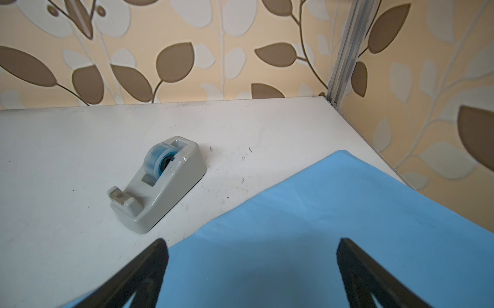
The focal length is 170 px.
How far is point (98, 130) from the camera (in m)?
0.34
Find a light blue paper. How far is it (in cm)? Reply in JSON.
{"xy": [320, 213], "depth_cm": 21.8}
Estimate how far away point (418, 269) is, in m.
0.17
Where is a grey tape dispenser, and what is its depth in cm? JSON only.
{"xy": [157, 183], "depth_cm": 20.5}
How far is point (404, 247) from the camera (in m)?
0.19
